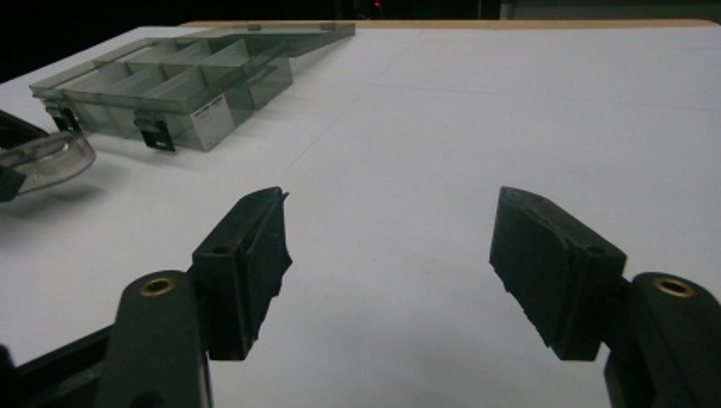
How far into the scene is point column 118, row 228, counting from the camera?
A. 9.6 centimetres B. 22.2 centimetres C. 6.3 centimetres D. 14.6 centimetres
B
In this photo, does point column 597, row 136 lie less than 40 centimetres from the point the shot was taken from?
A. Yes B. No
A
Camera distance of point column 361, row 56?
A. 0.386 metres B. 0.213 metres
A
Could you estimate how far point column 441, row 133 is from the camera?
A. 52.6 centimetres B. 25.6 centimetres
B
